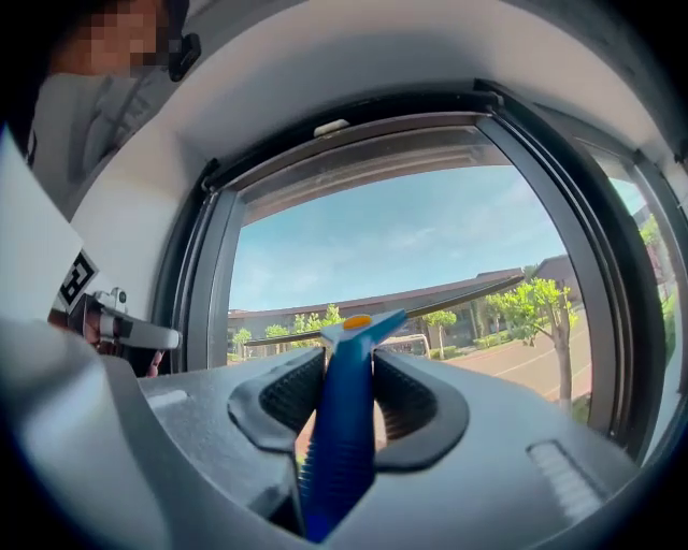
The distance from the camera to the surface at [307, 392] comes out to 0.076 m.
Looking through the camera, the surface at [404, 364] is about 0.074 m away.
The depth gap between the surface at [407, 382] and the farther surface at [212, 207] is 0.338 m.
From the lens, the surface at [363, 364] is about 0.094 m away.
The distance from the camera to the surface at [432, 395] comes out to 0.050 m.
